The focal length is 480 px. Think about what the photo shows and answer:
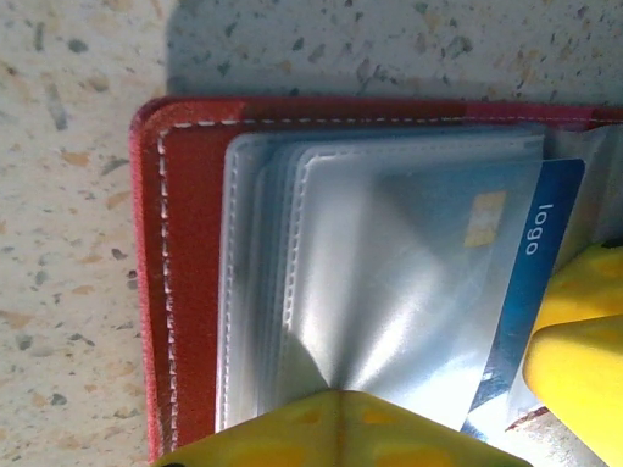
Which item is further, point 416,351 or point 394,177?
point 416,351

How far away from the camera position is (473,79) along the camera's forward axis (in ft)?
0.29

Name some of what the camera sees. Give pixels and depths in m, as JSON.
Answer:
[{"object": "flat red folding card holder", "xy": [187, 268], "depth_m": 0.069}]

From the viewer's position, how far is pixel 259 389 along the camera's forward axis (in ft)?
0.27

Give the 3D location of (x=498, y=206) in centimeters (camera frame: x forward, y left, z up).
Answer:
(8.9, -3.6, 0.5)

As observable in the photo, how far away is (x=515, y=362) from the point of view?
4.74 inches

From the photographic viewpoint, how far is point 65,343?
0.235 ft

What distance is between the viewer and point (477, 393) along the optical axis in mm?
116

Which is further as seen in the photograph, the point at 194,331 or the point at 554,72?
the point at 554,72

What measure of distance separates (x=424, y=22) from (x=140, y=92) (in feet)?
0.15

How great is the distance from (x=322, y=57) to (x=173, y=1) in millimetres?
23

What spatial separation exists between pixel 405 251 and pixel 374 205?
1.2 centimetres

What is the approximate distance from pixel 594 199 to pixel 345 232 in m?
0.08

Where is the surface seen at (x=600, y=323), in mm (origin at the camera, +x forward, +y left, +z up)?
(100, -63, -20)

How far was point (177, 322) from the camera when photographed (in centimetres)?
7.2

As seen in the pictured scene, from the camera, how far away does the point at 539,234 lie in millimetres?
100

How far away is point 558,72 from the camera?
10.0cm
